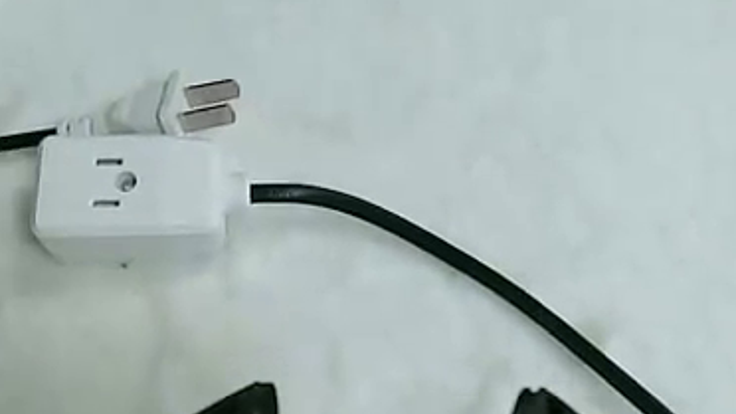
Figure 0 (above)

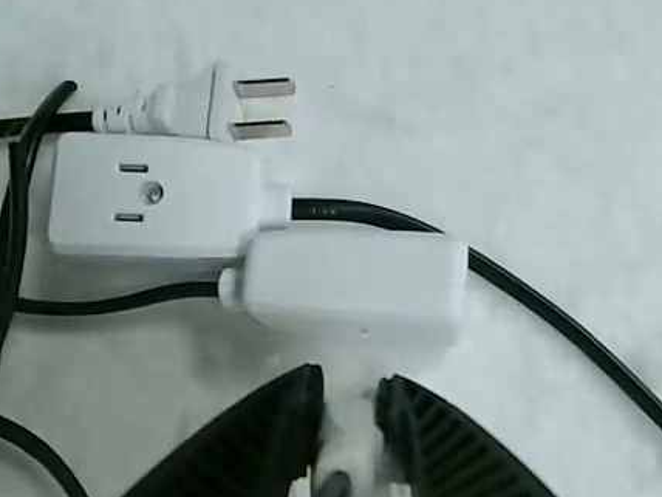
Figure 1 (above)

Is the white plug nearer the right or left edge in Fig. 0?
left
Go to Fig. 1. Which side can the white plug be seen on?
left
